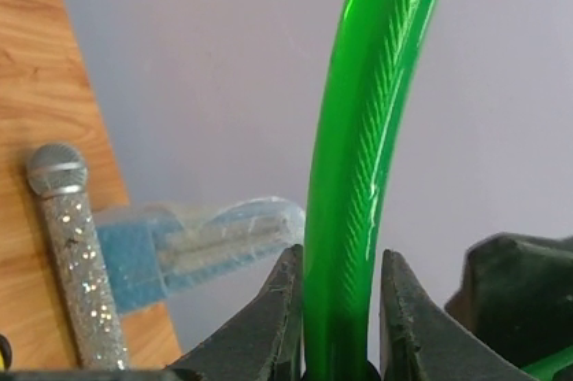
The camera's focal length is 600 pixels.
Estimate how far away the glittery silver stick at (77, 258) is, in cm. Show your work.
True size ≈ 4.1 cm
Endpoints: (54, 265), (101, 252)
Apparent size = √((101 − 54)² + (265 − 252)²) = 49 px
Depth = focal length × true size / apparent size = 600 × 4.1 / 49 = 50.2 cm
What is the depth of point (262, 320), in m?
0.098
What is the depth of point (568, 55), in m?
0.711
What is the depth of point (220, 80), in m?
0.748
